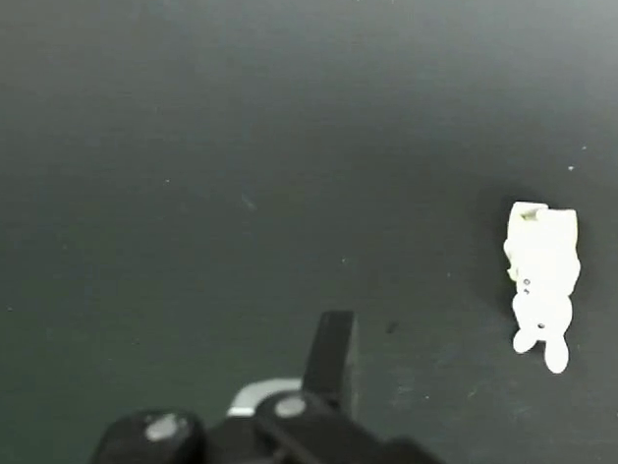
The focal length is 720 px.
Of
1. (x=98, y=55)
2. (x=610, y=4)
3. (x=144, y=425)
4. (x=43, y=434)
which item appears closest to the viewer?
(x=144, y=425)

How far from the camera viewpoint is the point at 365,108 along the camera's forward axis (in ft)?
1.348

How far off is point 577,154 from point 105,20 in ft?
0.924

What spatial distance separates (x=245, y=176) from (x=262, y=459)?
1.136ft

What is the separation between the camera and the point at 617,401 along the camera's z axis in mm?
420

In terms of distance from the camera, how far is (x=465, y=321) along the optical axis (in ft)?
1.431

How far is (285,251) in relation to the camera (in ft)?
1.514

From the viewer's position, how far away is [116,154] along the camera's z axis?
47.7cm

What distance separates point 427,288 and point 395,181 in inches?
2.76

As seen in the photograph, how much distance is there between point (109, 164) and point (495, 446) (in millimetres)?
309

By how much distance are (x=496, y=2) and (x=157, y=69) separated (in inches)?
7.93

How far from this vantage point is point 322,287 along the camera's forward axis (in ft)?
1.514

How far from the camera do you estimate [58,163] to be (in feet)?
1.622

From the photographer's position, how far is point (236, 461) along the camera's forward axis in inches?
4.48

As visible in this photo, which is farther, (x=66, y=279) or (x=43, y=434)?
(x=43, y=434)

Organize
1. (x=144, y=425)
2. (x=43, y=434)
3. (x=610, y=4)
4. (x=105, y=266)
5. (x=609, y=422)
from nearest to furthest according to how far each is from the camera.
(x=144, y=425), (x=610, y=4), (x=609, y=422), (x=105, y=266), (x=43, y=434)

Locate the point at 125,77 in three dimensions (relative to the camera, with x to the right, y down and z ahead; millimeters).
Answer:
(-107, -92, 456)

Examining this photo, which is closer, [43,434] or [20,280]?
[20,280]

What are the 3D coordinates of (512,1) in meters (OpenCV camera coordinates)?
(0.105, -0.119, 0.365)

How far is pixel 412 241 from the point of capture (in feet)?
1.408

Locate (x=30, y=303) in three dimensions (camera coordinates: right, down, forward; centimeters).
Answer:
(-19.4, 5.1, 54.6)

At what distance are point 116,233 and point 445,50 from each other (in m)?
0.249
